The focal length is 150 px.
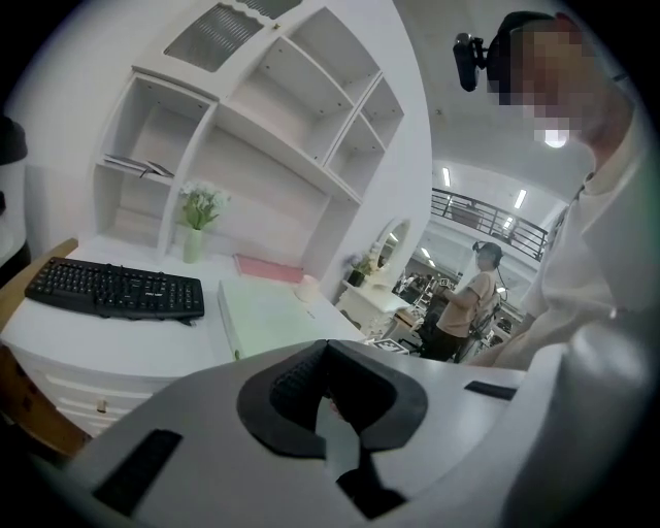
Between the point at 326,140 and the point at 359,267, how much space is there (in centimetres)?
98.5

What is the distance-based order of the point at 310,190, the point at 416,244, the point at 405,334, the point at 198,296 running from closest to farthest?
the point at 198,296 → the point at 310,190 → the point at 416,244 → the point at 405,334

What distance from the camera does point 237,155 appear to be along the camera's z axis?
50.8 cm

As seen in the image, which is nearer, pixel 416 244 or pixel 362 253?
pixel 362 253

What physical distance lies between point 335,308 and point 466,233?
14.826ft

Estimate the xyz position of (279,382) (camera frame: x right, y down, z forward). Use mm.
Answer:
(-22, 54, 61)

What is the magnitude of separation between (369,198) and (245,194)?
0.827 m

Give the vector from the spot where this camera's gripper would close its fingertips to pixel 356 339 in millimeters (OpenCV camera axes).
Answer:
(102, 227, 437)

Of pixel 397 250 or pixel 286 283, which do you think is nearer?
pixel 286 283

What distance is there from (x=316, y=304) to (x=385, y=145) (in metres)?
0.870

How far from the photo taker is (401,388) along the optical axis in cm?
5.2

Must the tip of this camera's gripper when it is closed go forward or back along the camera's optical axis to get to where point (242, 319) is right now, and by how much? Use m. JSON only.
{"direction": "forward", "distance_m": 0.185}

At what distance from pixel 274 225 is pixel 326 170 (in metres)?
0.378

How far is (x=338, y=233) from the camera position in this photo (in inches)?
31.66

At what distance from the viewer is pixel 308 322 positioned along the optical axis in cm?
41.4

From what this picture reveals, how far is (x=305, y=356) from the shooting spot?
0.277 feet

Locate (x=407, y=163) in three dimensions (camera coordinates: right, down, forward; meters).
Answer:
(0.729, -0.916, 1.169)

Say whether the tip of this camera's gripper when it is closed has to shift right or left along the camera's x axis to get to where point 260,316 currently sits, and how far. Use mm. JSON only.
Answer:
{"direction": "left", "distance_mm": 160}

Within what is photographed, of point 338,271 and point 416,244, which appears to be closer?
point 338,271

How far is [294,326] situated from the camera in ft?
1.192

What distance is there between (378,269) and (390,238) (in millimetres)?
484

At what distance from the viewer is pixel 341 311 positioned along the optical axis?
1318mm

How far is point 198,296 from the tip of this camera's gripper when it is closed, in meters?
0.381

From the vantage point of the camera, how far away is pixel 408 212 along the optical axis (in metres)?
1.589

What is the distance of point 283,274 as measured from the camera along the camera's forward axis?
0.755 meters

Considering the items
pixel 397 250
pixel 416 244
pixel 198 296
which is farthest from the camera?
pixel 416 244

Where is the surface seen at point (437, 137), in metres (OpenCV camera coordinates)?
(3.171, -3.650, 3.159)
